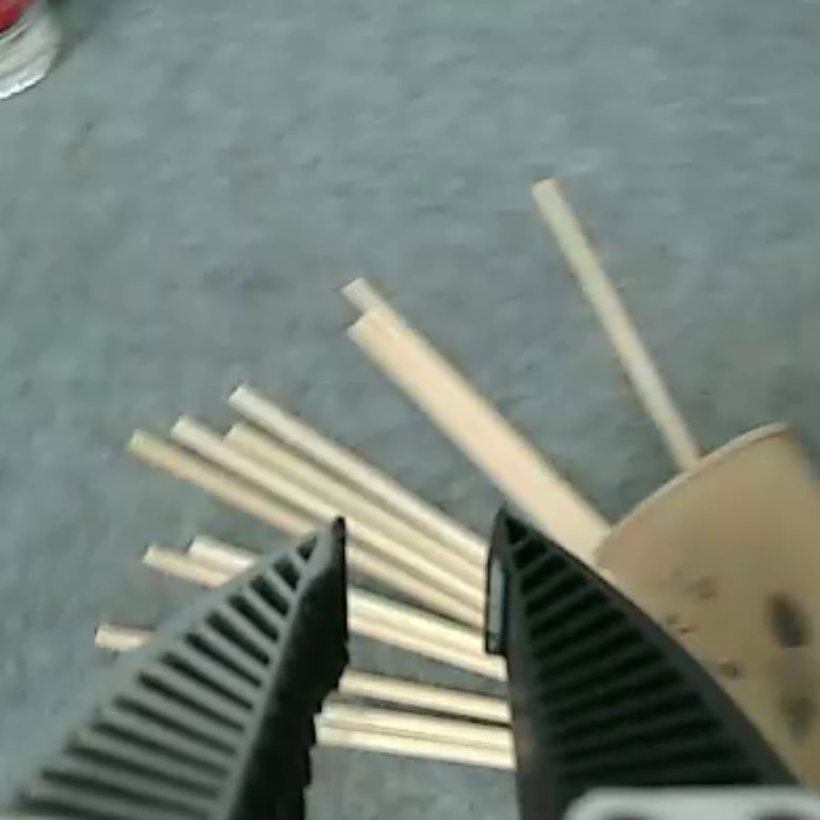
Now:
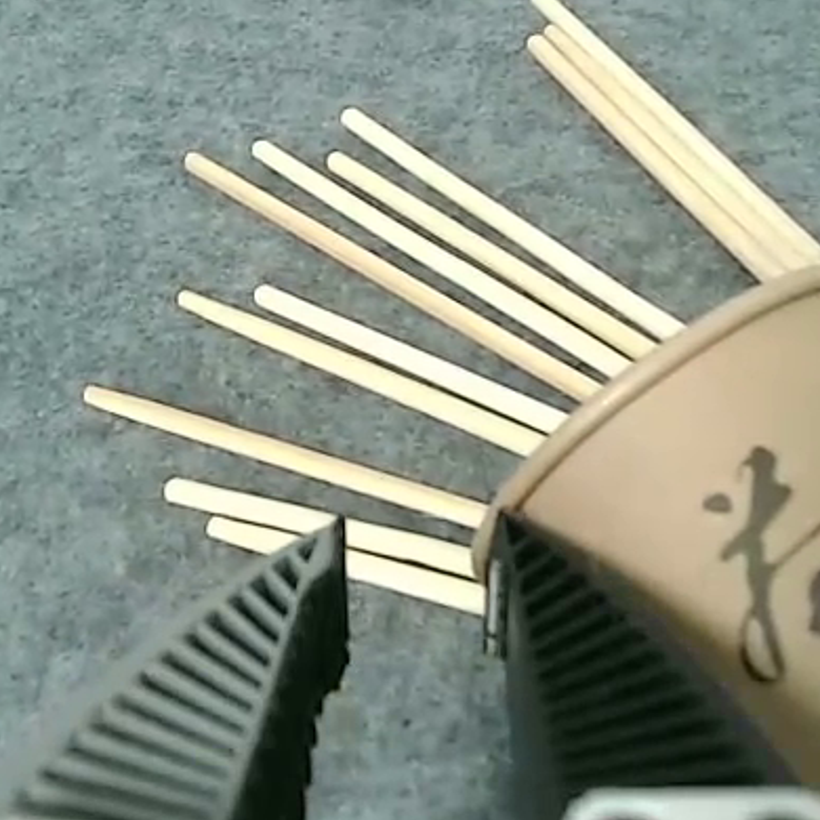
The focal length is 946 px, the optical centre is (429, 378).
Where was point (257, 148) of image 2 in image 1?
[178, 422]
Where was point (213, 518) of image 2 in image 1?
hidden
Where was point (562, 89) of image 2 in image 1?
[377, 359]
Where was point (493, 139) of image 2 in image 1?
[337, 404]
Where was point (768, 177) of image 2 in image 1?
[518, 417]
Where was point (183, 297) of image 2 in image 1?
[147, 551]
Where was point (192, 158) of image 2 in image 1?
[129, 435]
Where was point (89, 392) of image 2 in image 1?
[96, 631]
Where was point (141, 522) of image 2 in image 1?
hidden
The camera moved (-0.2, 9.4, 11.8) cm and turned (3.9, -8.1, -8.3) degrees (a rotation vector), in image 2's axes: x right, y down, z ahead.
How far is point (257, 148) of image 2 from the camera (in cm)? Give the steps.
Same point in image 1: (178, 422)
Lens distortion: small
Corrected for the turn = (178, 422) rotated by (-3.9, 8.1, 8.3) degrees = (308, 458)
Disparity in y = 458 - 148 = 310 px
Pixels from centre = 458 - 378 = 80 px
Depth = (focal length × move down - pixels from centre × move ahead) / disparity = (946 × 9.4 - 80 × 11.8) / 310 = (8892.4 - 944) / 310 = 7948.4 / 310 = 25.6 cm
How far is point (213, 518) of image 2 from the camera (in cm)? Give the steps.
Same point in image 1: hidden, so can't triangulate
Estimated depth ≈ 19.8 cm
